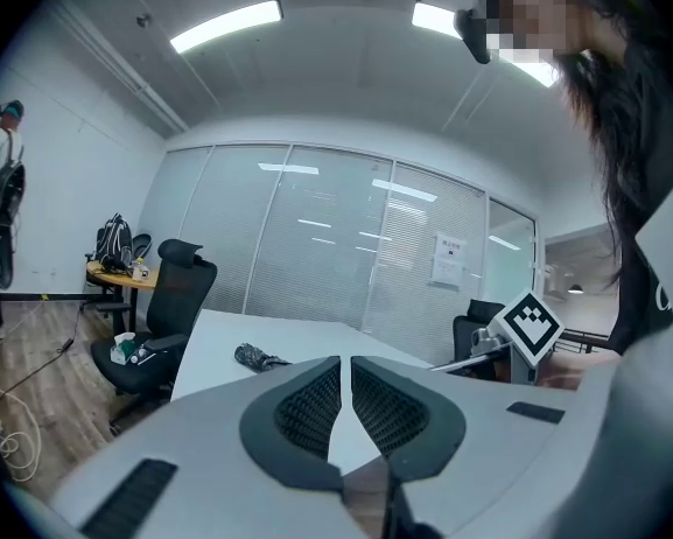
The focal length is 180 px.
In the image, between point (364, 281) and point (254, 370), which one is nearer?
point (254, 370)

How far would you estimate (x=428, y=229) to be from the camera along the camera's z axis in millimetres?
1471

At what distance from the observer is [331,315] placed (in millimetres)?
1455

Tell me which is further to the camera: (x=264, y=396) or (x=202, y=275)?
(x=202, y=275)

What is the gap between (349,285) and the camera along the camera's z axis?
147.0cm

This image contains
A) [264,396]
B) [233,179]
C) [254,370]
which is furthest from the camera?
[233,179]

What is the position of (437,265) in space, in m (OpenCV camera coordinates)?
(0.904, -0.039, 1.436)

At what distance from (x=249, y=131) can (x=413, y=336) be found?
2.806m

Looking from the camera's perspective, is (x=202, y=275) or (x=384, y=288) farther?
(x=384, y=288)

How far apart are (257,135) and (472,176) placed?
7.973 ft

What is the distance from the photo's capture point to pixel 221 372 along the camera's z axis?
1.298 feet

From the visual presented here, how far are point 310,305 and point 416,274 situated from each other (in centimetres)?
95.2

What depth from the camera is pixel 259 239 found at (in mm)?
1535

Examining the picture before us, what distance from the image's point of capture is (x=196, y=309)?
2.783ft

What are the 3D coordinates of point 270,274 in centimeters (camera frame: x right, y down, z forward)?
(-58.6, 4.5, 150.9)

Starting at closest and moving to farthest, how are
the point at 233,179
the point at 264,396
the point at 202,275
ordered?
the point at 264,396
the point at 202,275
the point at 233,179

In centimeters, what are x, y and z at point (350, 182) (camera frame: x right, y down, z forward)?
(12.6, -81.3, 154.9)

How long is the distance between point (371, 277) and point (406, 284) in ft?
1.022

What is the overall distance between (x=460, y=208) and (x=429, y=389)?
195.3cm

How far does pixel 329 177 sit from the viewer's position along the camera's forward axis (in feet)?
5.126

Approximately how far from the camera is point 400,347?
4.587 feet

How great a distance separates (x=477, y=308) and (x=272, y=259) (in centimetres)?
171.5

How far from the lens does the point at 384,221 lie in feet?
4.918
